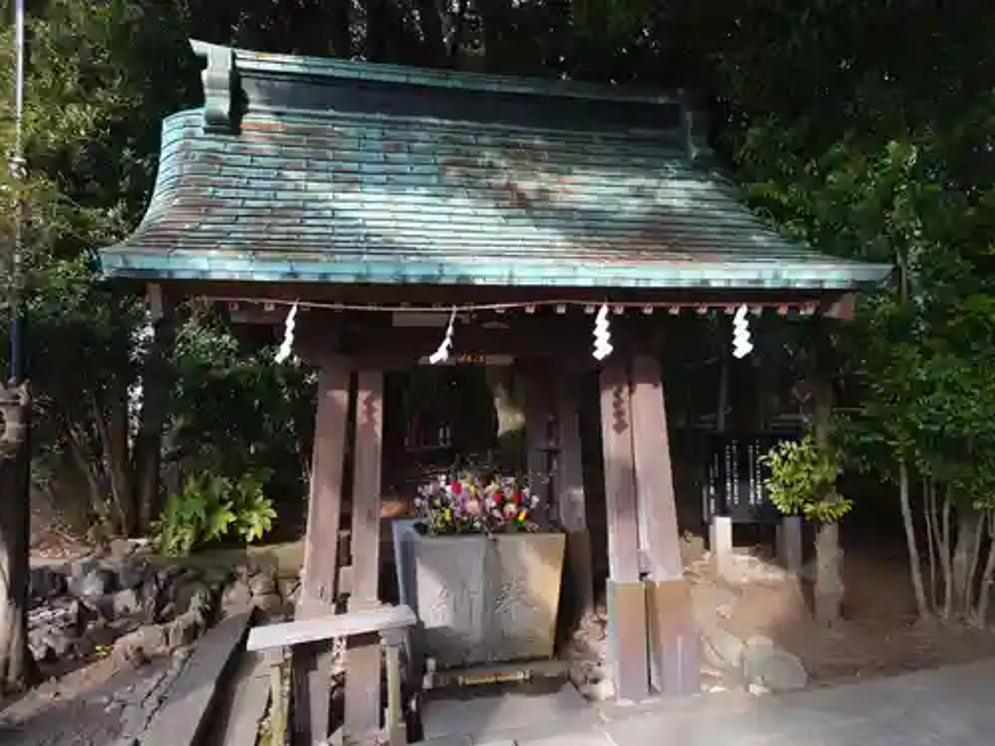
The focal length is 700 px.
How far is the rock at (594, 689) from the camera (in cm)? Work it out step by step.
Edges: (578, 691), (612, 682)
Physical size ~ 22.6 cm
Size in the image = sqrt((612 - 578)**2 + (691 - 682)**2) = 35 px
Depth = focal length * physical size / size in the image = 700 * 22.6 / 35 = 452.0 cm
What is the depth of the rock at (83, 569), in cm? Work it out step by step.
Edges: (68, 572), (96, 563)
Physical size ~ 33.0 cm
Size in the image = sqrt((96 - 68)**2 + (572 - 563)**2) = 29 px
Depth = focal length * physical size / size in the image = 700 * 33.0 / 29 = 796.6 cm
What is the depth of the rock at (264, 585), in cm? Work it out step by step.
Edges: (248, 583), (277, 583)
Physical size ~ 30.1 cm
Size in the image = 277 - 248 = 29 px
Depth = focal length * physical size / size in the image = 700 * 30.1 / 29 = 726.6 cm
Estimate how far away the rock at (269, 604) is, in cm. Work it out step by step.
Edges: (253, 601), (282, 601)
Physical size ~ 29.7 cm
Size in the image = 282 - 253 = 29 px
Depth = focal length * physical size / size in the image = 700 * 29.7 / 29 = 716.9 cm
